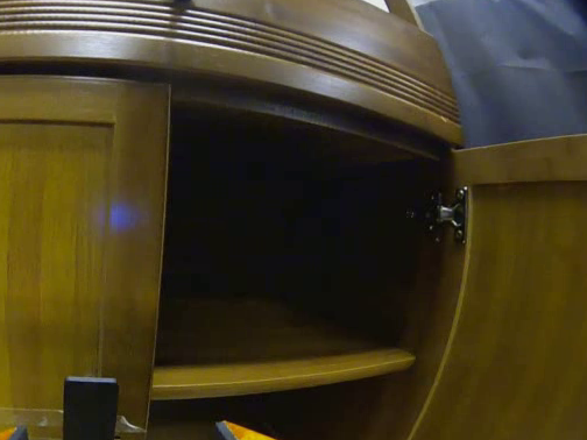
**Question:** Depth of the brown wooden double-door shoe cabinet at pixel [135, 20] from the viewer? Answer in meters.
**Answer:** 0.190 meters

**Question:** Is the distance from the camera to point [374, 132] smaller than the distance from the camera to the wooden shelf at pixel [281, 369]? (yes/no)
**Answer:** no

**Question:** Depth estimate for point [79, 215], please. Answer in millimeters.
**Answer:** 177 millimeters

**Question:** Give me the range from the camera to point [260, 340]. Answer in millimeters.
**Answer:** 322 millimeters

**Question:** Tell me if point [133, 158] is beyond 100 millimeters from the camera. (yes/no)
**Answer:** yes

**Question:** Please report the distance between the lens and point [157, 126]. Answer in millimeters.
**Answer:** 202 millimeters

